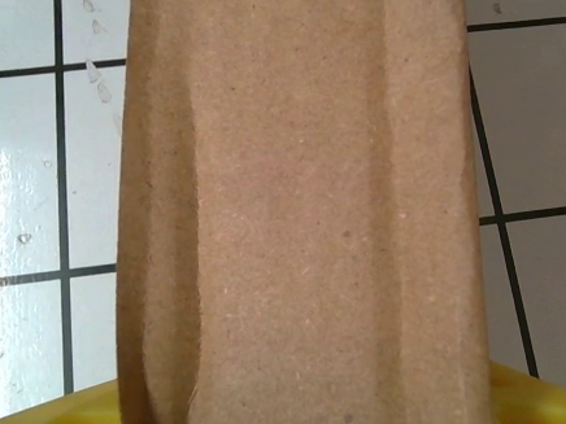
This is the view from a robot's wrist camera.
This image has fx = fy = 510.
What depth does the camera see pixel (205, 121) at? 6.7 cm.
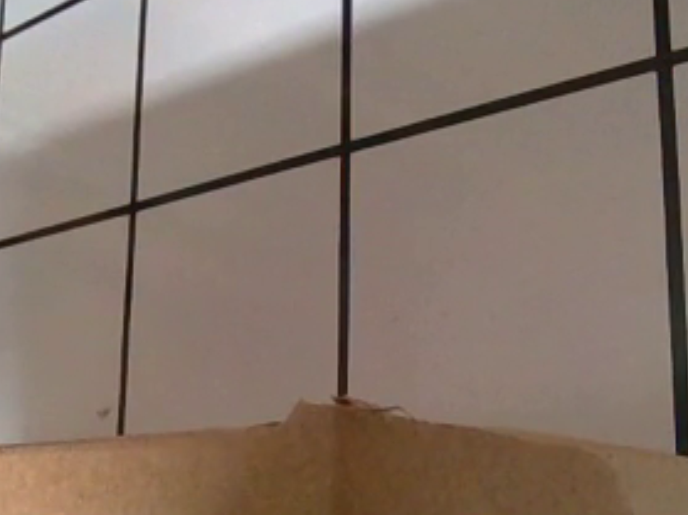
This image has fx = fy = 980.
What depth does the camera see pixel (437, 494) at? 8.3 cm.
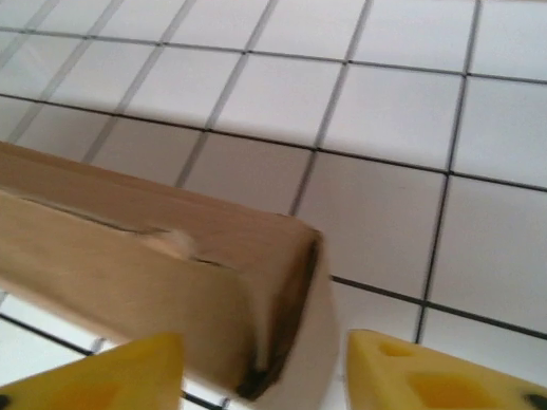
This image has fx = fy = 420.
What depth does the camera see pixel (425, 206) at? 29.6 cm.
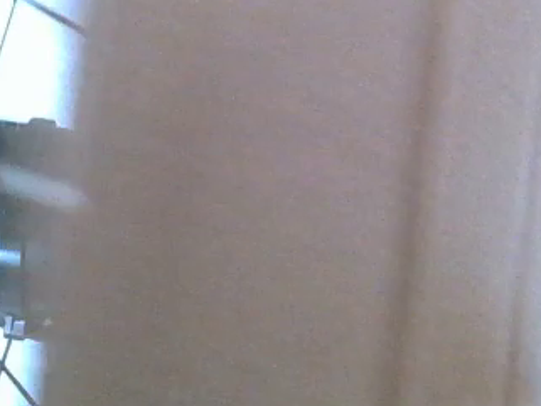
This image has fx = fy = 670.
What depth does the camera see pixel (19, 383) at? 38.0 cm.
